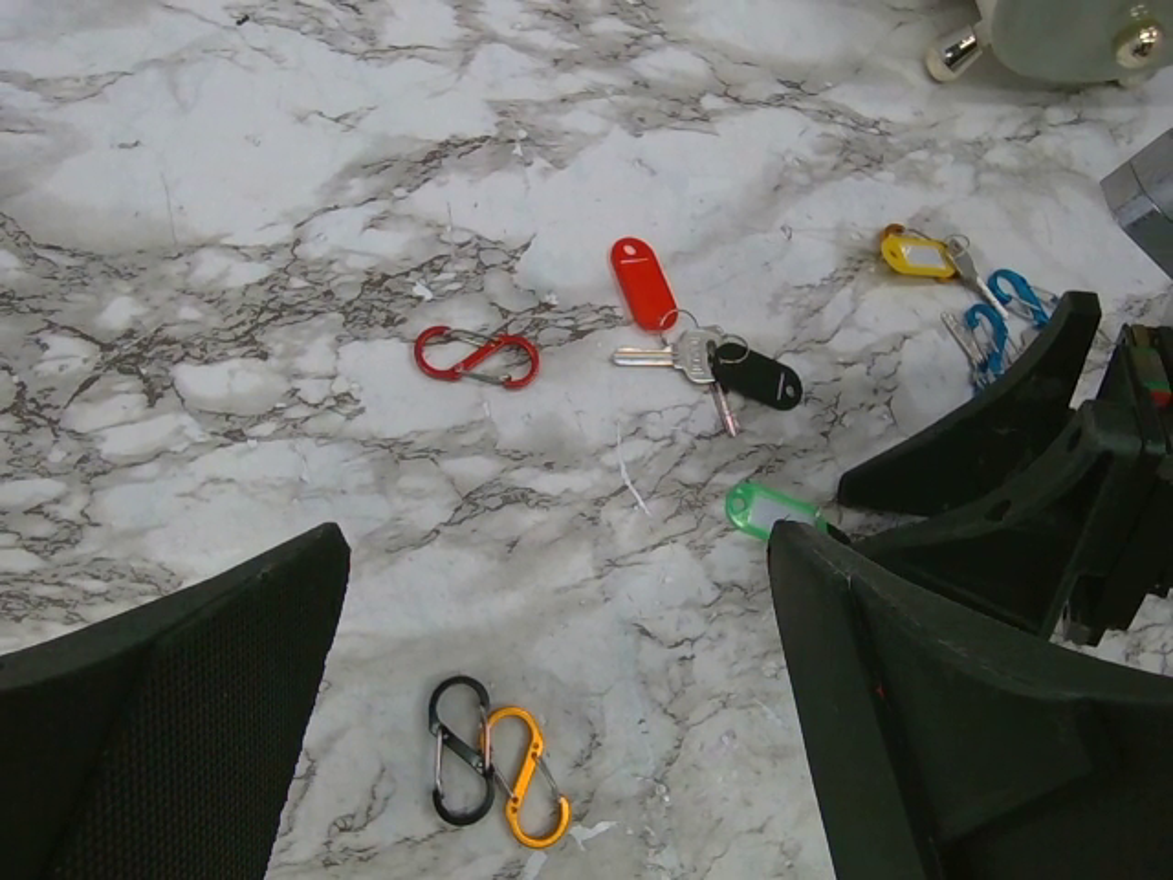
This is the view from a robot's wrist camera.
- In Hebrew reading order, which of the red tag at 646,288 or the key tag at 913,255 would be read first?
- the key tag
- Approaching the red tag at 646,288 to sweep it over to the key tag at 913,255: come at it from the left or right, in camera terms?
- left
